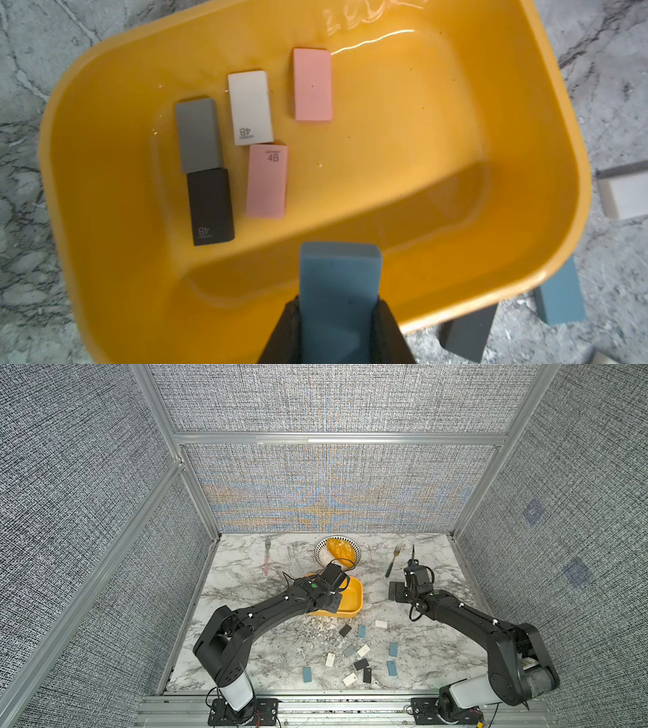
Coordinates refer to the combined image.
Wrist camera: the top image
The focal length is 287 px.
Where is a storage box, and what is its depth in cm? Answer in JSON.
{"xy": [98, 155], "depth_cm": 15.4}
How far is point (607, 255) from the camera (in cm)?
18.6
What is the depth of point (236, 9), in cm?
14.2
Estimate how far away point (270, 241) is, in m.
0.189
